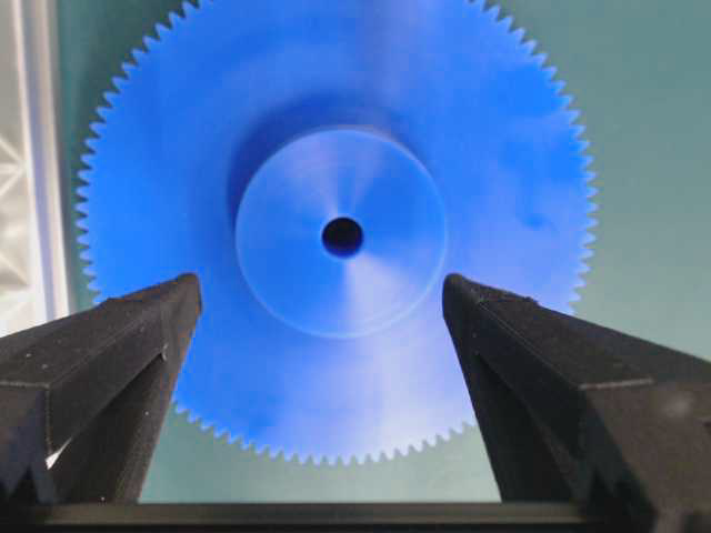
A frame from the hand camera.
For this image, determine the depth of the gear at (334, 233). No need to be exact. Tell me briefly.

That's 20 centimeters.

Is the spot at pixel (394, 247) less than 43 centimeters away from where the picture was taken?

Yes

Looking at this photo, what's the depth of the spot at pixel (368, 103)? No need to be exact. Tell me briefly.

The depth is 20 centimeters.

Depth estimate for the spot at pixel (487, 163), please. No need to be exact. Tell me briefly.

Looks like 21 centimeters.

